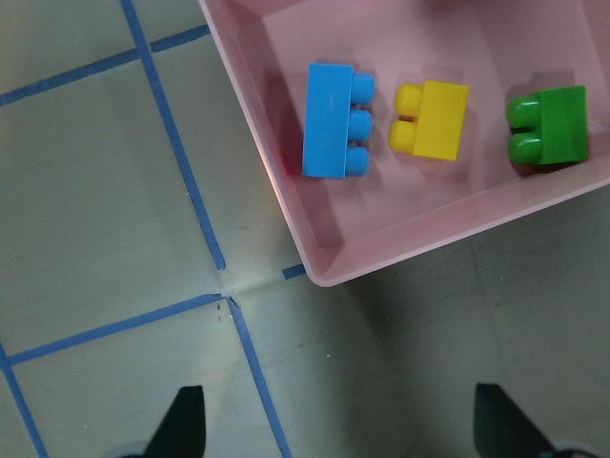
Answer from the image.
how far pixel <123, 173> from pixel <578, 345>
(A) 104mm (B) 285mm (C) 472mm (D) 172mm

C

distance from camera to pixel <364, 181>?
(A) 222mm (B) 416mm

B

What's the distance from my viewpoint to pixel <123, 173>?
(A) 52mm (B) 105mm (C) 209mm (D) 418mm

D

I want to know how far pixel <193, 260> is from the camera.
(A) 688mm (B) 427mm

B

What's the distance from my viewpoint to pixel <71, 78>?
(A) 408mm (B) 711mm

A

